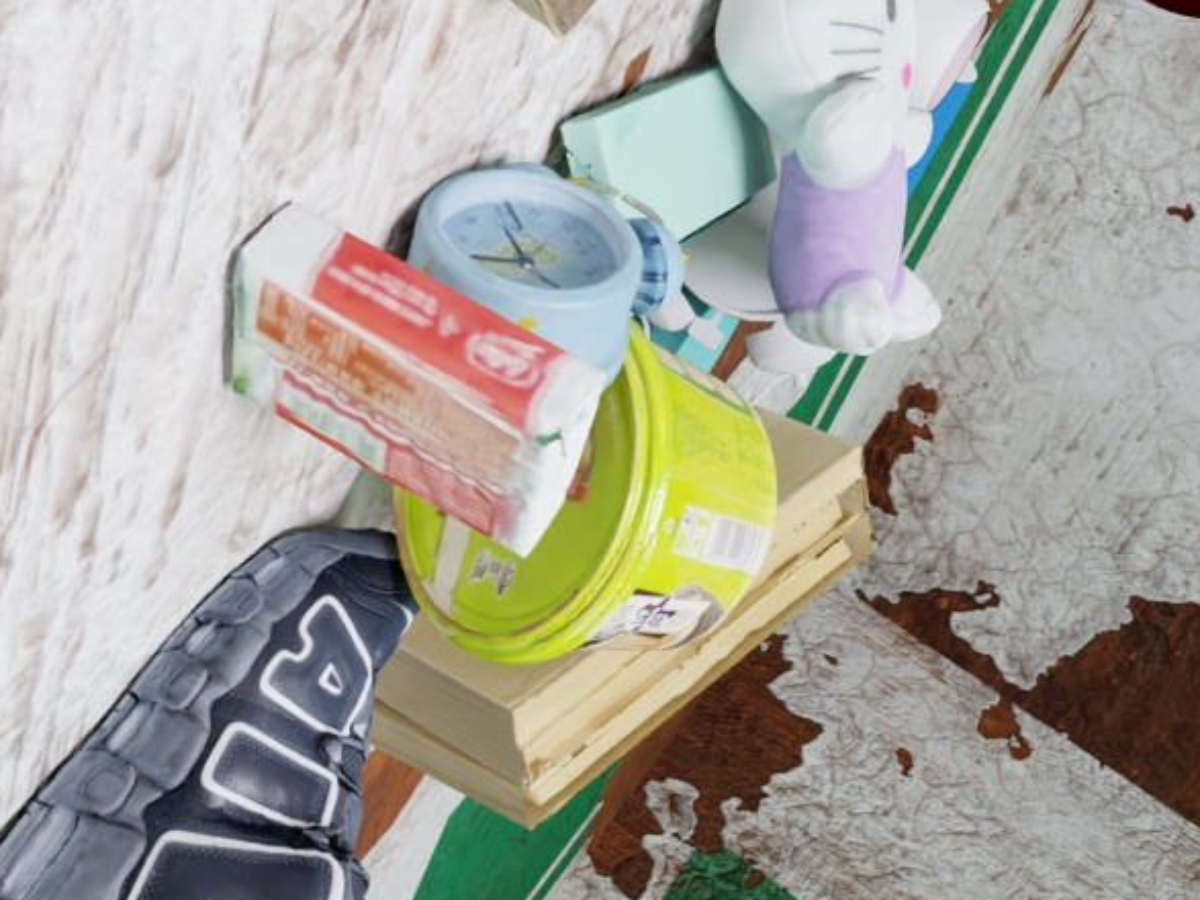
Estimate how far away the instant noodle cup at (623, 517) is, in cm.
75.4
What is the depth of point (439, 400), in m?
0.562
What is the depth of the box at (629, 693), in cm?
91.3
